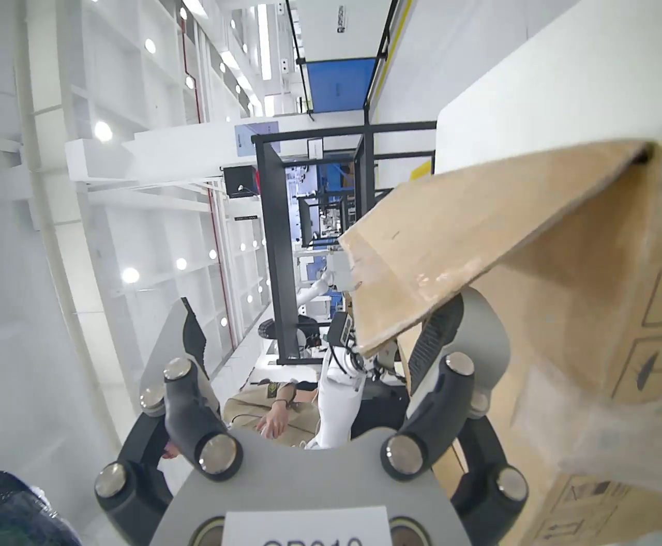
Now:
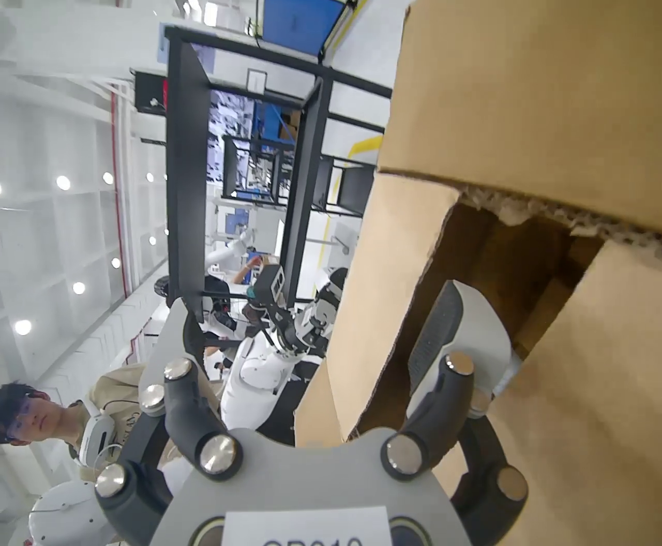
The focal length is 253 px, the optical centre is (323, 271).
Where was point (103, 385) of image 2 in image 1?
[232, 410]
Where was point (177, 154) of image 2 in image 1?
[270, 219]
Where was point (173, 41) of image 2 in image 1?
[257, 144]
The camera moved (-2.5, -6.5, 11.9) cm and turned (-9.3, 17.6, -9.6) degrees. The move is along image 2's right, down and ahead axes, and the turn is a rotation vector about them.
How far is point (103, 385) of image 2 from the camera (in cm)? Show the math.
Same point in image 1: (232, 410)
Lens distortion: too large to triangulate
Estimated depth ≈ 84.2 cm
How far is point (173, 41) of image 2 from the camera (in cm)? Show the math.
Same point in image 1: (257, 144)
Lens distortion: too large to triangulate
Estimated depth ≈ 48.6 cm
